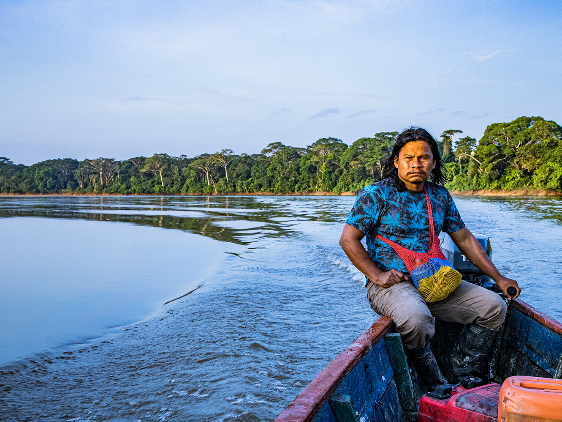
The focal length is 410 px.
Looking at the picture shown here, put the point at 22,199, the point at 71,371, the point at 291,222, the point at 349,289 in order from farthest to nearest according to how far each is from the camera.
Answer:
the point at 22,199, the point at 291,222, the point at 349,289, the point at 71,371

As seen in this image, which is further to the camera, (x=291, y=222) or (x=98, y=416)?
(x=291, y=222)

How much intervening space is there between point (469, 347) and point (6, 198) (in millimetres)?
69078

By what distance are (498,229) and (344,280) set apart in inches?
335

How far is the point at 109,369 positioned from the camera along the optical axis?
11.2 feet

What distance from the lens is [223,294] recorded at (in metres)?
5.77

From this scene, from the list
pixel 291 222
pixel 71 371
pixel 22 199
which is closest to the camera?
pixel 71 371

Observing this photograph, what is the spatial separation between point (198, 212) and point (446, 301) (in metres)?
22.3

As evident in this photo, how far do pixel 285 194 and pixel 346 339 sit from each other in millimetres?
67026

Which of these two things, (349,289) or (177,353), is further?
(349,289)

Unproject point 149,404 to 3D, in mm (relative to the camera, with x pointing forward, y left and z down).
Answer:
(2850, 914, 1336)

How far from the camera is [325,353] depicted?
375 centimetres

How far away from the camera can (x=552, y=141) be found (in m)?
39.9

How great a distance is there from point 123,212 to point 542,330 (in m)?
23.6

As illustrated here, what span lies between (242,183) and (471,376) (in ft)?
236

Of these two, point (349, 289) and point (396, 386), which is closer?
point (396, 386)

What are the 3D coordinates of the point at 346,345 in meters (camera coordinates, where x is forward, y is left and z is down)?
(3.99, -0.63, 1.29)

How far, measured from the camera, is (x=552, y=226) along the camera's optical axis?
13.6 metres

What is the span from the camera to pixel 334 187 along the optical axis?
217 ft

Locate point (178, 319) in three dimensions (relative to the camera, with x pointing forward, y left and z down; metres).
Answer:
(4.76, 1.18, 1.25)

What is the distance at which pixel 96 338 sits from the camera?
415 centimetres

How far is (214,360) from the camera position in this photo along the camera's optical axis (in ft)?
11.8

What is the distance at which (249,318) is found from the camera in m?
4.75
